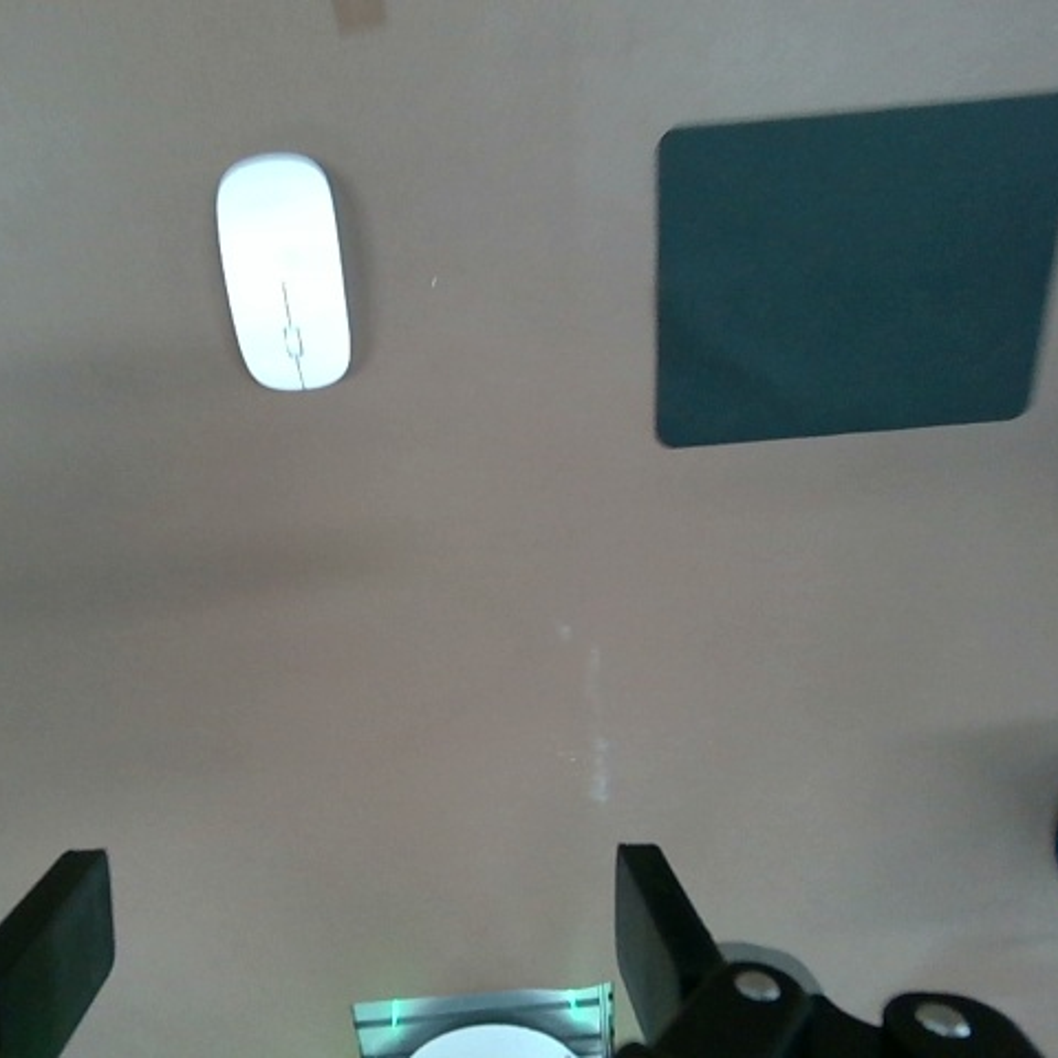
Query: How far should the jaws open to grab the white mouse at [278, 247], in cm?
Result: That'd be about 5.8 centimetres.
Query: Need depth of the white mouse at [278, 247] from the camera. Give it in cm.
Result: It's 42.2 centimetres away.
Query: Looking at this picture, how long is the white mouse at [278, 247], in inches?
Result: It's 4.5 inches long.
